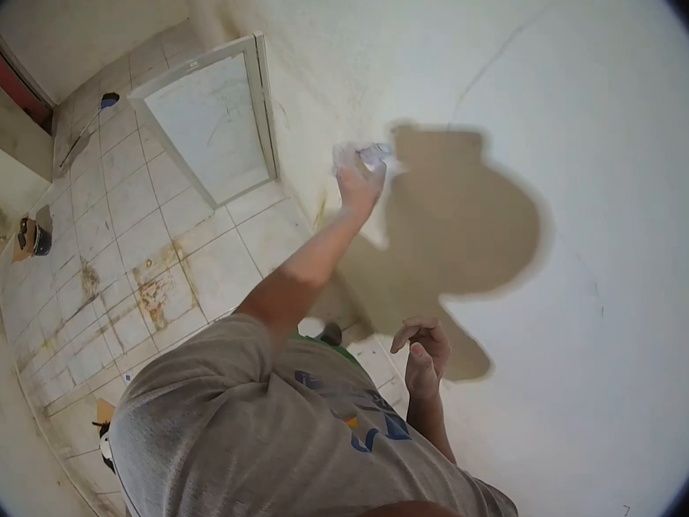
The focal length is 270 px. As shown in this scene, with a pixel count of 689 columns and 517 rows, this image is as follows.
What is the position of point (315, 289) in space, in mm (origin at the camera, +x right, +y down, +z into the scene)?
(-46, 50, 431)

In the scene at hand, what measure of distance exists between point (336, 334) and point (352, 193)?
40.41 inches

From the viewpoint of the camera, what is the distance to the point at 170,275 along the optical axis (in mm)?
1275

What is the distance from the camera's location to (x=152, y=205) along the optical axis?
52.15 inches

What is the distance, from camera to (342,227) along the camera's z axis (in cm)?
45.5

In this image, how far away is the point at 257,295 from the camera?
0.402 metres

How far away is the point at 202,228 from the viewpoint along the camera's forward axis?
1357 mm

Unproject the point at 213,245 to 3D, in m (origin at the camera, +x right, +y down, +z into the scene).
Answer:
(-0.707, -0.070, 1.354)

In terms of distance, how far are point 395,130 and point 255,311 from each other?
36.2cm

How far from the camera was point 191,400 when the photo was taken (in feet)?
0.544

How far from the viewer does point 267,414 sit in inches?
8.17

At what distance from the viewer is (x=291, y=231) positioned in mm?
1446

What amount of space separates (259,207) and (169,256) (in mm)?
595

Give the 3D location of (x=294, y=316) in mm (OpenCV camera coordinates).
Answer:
(-79, 93, 421)

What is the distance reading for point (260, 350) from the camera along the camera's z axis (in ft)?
1.012
